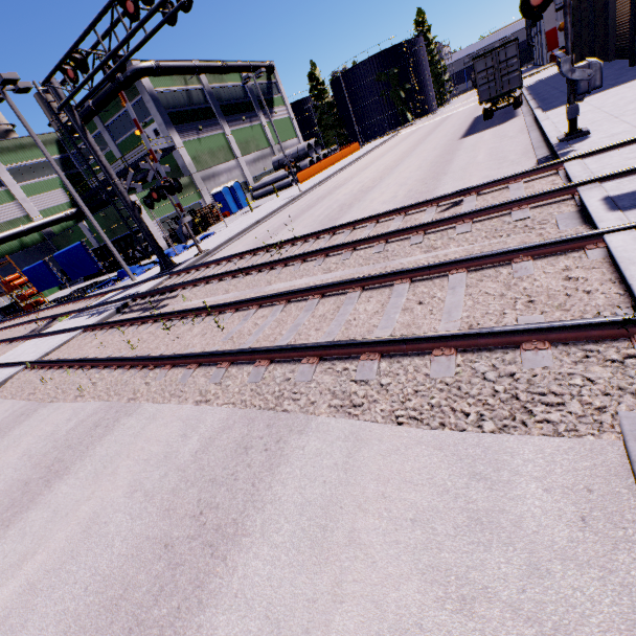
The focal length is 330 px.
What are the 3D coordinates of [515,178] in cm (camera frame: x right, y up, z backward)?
(486, 344, -821)

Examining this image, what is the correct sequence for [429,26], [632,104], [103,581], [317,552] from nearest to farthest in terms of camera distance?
1. [317,552]
2. [103,581]
3. [632,104]
4. [429,26]

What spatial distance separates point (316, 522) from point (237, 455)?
1.46m

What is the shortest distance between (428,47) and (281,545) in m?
90.4

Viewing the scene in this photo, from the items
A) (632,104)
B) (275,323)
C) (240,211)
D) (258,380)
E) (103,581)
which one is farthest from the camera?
(240,211)

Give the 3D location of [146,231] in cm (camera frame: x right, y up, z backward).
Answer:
(-854, 431, -1692)

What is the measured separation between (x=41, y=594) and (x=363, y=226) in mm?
10056

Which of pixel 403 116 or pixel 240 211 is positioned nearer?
pixel 240 211

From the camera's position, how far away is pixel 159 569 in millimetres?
3094

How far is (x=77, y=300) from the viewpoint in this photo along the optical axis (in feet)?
68.8

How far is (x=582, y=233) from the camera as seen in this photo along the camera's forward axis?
455cm

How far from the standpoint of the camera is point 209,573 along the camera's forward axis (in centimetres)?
287

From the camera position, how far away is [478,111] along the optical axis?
30.9 m

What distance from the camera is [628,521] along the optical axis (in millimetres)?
2075

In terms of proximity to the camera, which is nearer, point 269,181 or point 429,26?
point 269,181

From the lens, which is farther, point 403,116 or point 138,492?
point 403,116

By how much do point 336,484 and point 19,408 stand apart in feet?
31.4

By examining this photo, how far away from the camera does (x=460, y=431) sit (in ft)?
10.1

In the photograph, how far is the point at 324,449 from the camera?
355 centimetres

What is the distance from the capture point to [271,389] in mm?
4814

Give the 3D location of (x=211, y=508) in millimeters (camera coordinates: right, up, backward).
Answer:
(-1096, -1974, -3461)

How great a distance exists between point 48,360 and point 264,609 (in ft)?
36.0

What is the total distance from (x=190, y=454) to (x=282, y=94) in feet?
186
